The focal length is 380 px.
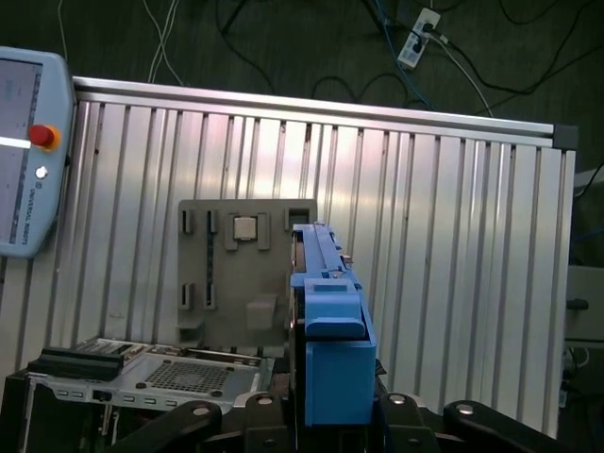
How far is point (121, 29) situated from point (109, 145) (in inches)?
45.51

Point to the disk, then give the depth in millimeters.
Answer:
[327,321], 106 millimeters

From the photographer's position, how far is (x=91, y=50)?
1435 mm

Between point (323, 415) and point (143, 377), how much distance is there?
37.5cm

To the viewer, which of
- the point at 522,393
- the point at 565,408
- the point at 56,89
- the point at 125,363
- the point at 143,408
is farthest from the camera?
the point at 565,408

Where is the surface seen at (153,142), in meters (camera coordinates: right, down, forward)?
(-0.224, -0.136, 0.571)

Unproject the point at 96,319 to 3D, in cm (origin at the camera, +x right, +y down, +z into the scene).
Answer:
(-30.5, 13.3, 55.8)

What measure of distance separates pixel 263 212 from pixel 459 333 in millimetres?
347

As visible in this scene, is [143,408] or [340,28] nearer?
[143,408]

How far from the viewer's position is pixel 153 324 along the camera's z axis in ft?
1.83

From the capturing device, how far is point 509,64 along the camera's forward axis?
1451 mm

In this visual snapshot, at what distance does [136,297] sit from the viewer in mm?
560

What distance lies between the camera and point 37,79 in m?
0.53

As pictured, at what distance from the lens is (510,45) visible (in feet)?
4.77

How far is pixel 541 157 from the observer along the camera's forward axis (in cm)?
57.8

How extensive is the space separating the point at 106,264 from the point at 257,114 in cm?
32.2

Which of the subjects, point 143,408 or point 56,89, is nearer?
point 143,408

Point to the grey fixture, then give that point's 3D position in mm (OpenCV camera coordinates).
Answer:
(246, 274), at (-79, 64, 556)

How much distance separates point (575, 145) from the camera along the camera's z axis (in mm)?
579
